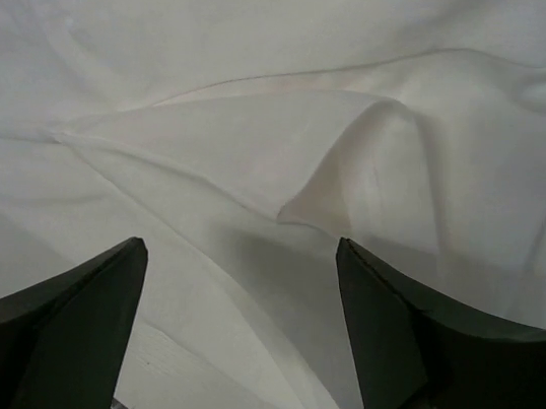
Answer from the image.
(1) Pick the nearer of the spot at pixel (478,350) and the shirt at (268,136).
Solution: the spot at pixel (478,350)
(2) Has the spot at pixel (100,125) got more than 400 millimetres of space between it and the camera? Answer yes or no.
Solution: no
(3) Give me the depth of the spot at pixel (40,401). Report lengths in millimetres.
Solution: about 75 millimetres
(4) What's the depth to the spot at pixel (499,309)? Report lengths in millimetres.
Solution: about 163 millimetres
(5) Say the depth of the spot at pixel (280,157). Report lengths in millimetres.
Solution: about 193 millimetres
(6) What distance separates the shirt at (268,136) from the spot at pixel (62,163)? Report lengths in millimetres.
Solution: about 179 millimetres
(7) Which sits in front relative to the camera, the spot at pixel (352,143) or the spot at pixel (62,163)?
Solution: the spot at pixel (352,143)
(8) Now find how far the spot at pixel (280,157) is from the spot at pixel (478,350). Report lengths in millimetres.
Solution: about 145 millimetres
